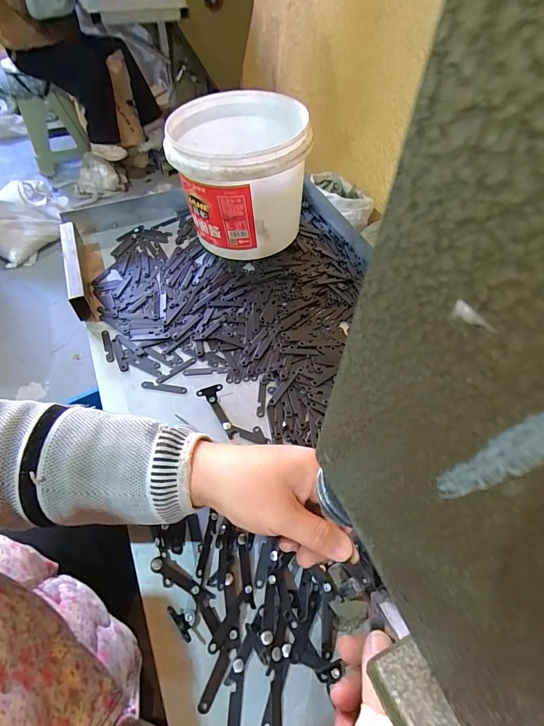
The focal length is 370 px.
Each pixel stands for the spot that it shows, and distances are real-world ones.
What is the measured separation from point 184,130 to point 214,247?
0.168 m

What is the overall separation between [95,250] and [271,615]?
0.527 meters

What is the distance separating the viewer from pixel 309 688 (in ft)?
0.873

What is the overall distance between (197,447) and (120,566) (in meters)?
0.344

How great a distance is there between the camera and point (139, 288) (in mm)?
512

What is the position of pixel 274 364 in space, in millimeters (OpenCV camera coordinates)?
(2, 2, 433)

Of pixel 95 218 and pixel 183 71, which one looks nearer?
pixel 95 218

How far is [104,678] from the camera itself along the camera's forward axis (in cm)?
25.8

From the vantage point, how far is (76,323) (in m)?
1.476

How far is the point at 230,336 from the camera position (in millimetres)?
463

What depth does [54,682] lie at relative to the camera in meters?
0.239

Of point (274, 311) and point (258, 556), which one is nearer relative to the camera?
point (258, 556)

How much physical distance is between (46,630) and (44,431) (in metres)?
0.139

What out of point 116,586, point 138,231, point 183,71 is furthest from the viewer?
point 183,71

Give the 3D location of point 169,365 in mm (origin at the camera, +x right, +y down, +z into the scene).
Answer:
(-122, 2, 439)

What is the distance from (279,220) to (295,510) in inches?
15.54

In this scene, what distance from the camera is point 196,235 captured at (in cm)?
58.1

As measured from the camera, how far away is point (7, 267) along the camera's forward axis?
1.712 metres

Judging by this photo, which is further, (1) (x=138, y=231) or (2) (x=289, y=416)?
(1) (x=138, y=231)

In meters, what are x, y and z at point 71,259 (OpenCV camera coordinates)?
(-0.269, -0.138, 0.495)

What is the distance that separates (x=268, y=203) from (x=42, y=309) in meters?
1.469

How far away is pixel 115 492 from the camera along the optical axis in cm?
25.9

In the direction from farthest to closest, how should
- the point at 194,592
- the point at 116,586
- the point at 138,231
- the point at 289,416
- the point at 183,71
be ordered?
the point at 183,71 → the point at 138,231 → the point at 116,586 → the point at 289,416 → the point at 194,592
